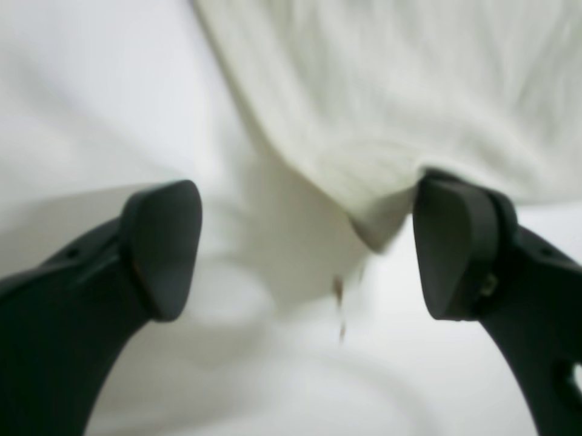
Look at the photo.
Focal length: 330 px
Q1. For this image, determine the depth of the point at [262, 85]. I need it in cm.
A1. 11.3 cm

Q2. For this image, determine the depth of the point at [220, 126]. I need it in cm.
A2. 11.5 cm

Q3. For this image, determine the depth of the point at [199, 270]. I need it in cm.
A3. 12.0 cm

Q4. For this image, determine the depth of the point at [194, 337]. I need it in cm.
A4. 12.2 cm

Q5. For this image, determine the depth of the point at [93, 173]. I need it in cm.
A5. 11.3 cm

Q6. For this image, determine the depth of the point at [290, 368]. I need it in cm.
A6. 12.5 cm

